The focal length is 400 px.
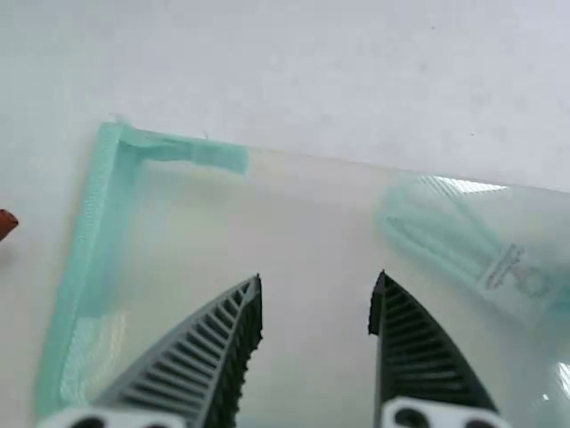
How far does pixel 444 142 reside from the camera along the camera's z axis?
0.197 meters

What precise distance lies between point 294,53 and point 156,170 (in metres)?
0.092

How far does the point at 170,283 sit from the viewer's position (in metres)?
0.185

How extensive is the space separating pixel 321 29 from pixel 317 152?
6.9cm

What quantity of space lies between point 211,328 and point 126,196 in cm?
11.4

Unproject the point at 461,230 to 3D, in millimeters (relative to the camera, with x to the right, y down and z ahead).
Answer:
(83, 7, 190)

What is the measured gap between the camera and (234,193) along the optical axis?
0.195m

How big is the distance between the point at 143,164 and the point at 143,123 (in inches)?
0.79

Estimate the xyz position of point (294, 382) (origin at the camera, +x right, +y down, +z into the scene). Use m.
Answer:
(0.004, 0.071, 0.172)

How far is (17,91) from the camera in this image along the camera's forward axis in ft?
0.661

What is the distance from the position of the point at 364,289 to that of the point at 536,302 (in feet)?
0.256

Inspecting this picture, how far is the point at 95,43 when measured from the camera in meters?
0.209

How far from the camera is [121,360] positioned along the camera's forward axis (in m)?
0.176

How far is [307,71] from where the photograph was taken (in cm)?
20.5

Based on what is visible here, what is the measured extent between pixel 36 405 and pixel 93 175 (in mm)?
102

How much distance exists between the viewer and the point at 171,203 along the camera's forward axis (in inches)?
7.66

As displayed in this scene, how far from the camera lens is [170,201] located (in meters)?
0.195

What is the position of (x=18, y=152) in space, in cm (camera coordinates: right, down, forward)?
(-12.8, -3.0, 19.3)
